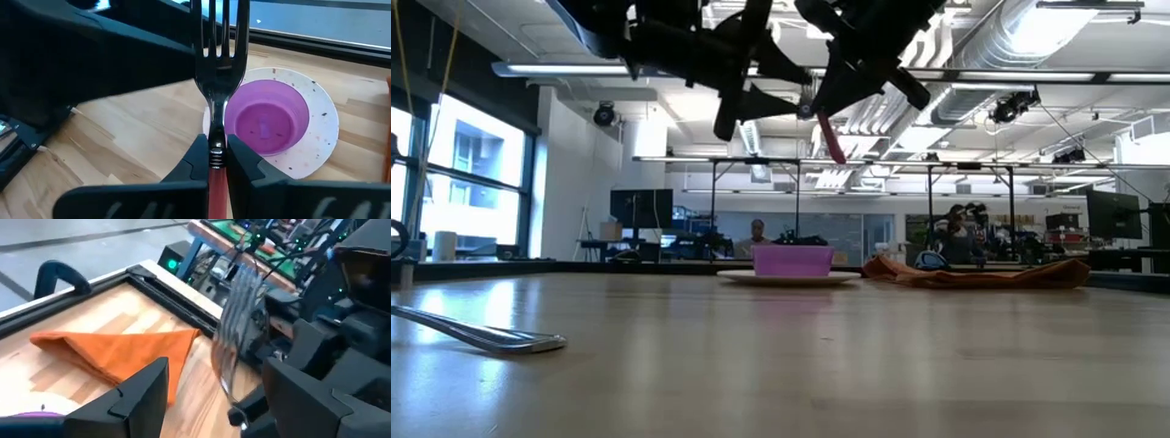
Operator: how far ahead along the gripper direction is the orange napkin @ (118, 351)
(A) 0.396 m
(B) 0.256 m
Robot: (B)
Operator: What's the horizontal offset of the orange napkin @ (118, 351) from the tool tip in this view?
(A) 0.140 m to the right
(B) 0.140 m to the left
Robot: (B)
